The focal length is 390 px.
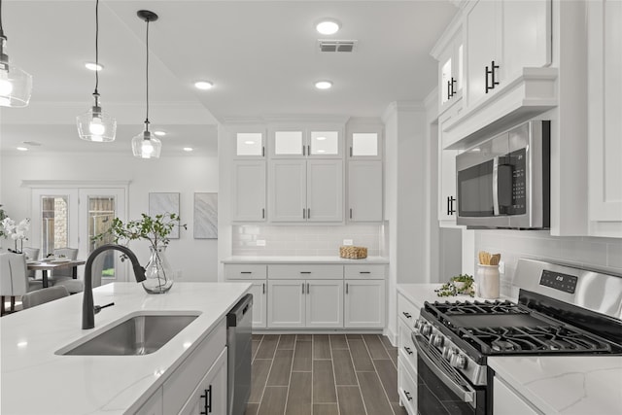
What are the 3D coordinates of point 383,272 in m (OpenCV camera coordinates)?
(0.84, 0.76, 4.48)

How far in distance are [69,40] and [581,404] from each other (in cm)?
388

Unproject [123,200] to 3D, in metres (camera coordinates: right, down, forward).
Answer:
(-3.46, -0.13, 7.14)

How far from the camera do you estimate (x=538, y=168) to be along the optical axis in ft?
4.81

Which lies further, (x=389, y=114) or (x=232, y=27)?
(x=389, y=114)

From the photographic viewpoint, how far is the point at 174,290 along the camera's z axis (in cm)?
249

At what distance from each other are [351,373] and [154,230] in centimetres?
213

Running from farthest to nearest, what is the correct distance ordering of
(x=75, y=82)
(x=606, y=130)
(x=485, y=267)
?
1. (x=75, y=82)
2. (x=485, y=267)
3. (x=606, y=130)

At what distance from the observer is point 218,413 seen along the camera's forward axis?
191 centimetres

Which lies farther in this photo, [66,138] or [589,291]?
[66,138]

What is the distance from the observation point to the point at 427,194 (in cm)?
407

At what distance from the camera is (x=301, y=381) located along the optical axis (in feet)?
10.6

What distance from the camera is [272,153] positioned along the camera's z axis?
4.71 metres

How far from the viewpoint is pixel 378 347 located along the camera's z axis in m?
4.08

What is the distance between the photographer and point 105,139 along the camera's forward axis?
227 centimetres

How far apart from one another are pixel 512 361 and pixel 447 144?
127 cm

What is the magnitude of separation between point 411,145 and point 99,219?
5878mm

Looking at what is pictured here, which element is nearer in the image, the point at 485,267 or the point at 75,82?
the point at 485,267

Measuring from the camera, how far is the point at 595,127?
1.31 metres

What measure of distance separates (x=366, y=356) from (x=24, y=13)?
3.98m

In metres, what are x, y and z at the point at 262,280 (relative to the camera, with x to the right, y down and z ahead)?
(-0.56, 0.85, 4.48)

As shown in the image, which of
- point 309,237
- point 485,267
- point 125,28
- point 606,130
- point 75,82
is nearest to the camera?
point 606,130

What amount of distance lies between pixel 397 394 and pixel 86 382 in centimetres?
250
